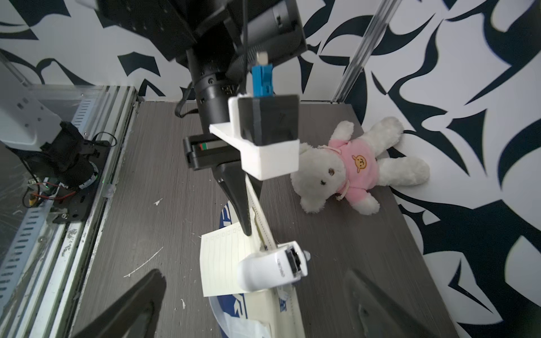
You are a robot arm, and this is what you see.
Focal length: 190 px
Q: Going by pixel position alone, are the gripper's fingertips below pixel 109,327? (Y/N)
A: N.
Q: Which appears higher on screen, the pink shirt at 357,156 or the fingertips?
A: In the image, the pink shirt at 357,156 appears higher than the fingertips.
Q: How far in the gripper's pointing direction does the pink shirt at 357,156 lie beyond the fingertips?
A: Around 35.2cm forward.
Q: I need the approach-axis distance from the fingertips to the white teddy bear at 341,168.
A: Approx. 30.7cm.
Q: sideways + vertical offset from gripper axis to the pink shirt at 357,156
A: Go 22.6cm right and 8.4cm down.
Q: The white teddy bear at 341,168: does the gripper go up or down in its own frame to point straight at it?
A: It's down in the gripper's frame.
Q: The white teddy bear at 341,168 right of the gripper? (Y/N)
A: Y
